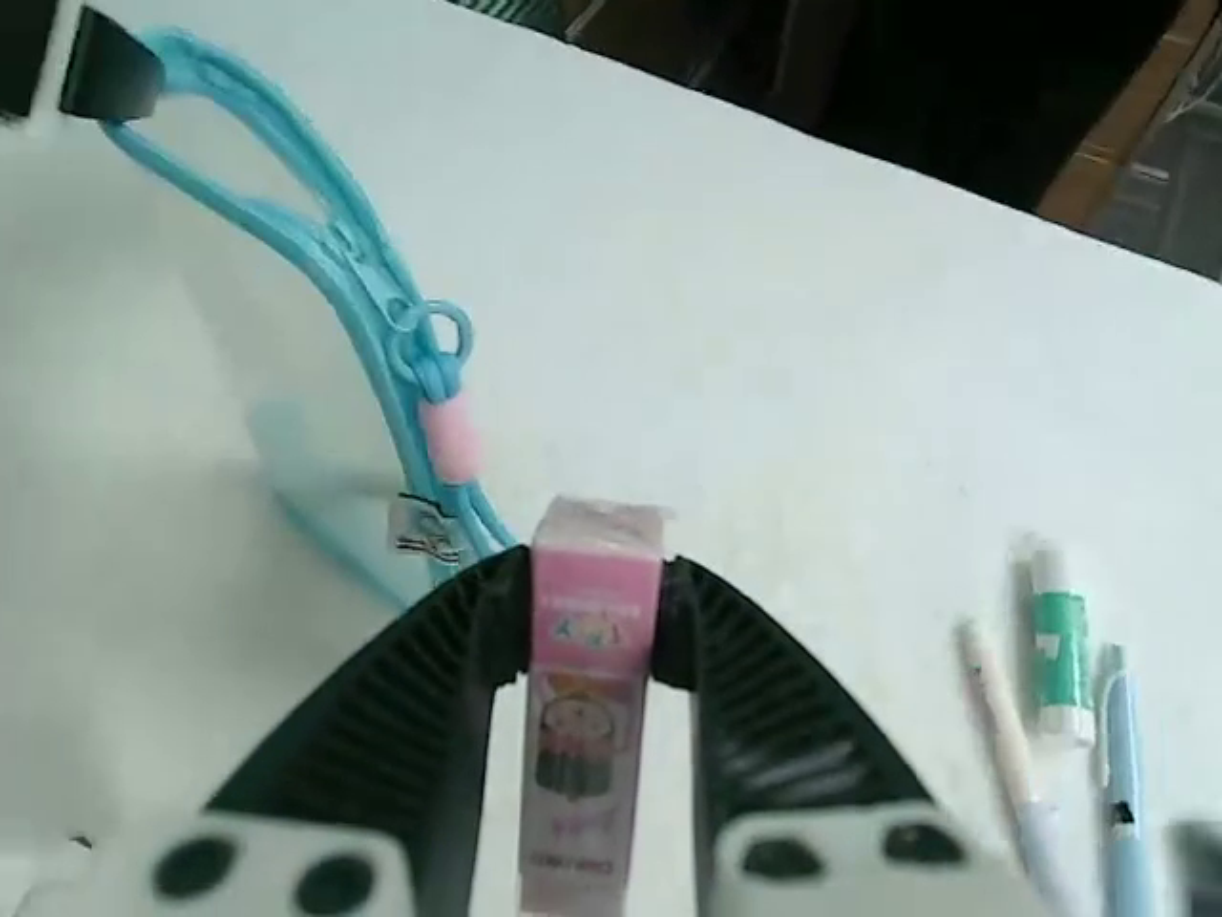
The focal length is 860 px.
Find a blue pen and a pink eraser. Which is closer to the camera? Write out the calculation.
Blue pen: at (1127, 805), depth ~ 34.1 cm
Pink eraser: at (587, 734), depth ~ 13.4 cm
Comparison: 13.4 < 34.1
Closer to the camera: pink eraser
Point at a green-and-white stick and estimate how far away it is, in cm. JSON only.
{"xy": [1054, 660], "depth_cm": 36.1}
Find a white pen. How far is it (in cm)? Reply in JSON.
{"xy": [1003, 755], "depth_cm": 34.9}
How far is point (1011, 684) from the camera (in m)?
0.365
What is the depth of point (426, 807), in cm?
8.4
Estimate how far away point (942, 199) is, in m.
0.498
